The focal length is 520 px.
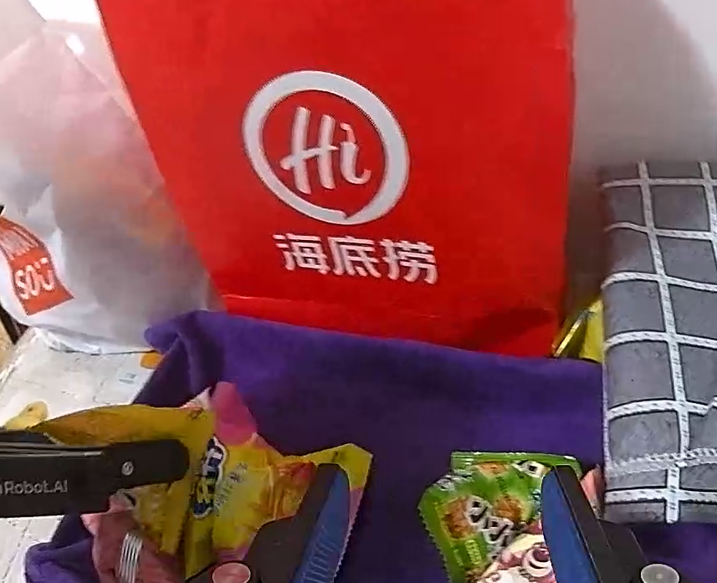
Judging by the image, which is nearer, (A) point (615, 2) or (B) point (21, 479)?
(B) point (21, 479)

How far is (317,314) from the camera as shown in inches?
12.77

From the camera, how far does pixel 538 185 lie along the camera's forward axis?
0.706ft

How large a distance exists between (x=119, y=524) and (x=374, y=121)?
224 mm

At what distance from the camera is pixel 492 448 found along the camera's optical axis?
0.264 m

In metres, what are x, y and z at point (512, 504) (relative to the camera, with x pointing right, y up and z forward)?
(0.066, -0.094, 0.206)

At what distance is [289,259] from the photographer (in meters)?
0.303

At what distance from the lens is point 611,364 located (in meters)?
0.232

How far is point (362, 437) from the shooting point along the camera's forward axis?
29.2 centimetres

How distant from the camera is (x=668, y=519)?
0.171m

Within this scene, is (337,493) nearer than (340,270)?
Yes

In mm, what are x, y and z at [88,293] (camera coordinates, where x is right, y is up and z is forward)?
(-197, 3, 338)

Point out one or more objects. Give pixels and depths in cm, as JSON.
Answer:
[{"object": "green packet", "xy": [486, 518], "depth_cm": 20.1}, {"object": "red paper bag", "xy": [369, 137], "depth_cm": 22.5}]

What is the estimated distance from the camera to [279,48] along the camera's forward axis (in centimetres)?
20.8

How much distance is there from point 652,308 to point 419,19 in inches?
7.15

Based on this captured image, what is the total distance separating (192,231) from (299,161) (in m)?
0.104

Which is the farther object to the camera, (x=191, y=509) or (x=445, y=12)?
(x=191, y=509)

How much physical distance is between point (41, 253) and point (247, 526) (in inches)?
10.00
